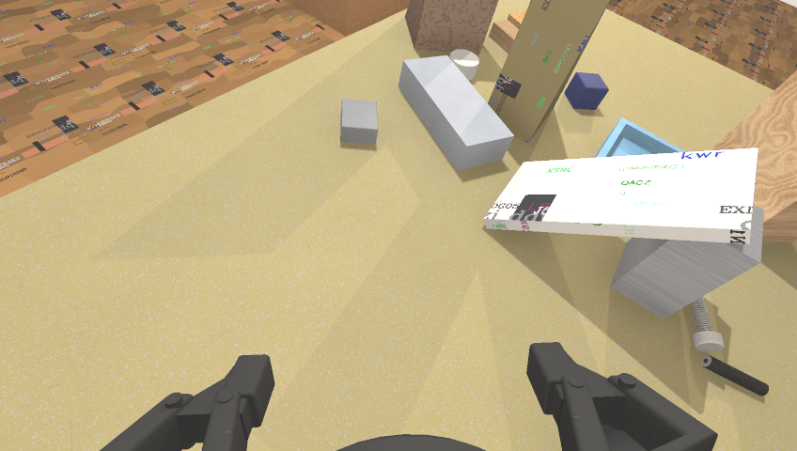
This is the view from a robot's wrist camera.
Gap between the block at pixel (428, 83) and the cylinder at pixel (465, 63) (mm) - 17 millimeters
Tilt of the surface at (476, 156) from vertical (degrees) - 0°
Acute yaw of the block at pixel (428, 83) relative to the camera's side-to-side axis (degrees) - 65°
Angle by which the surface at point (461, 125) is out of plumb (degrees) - 90°
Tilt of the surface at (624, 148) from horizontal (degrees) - 0°
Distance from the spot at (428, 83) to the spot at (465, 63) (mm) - 86 millimeters
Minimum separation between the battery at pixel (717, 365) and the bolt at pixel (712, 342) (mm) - 5 millimeters
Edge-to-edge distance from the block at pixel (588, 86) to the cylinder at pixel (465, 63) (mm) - 119 millimeters
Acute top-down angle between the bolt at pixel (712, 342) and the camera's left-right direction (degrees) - 77°
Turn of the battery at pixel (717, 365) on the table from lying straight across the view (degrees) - 27°
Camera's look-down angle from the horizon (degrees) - 53°
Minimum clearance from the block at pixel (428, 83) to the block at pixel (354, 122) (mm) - 49 millimeters
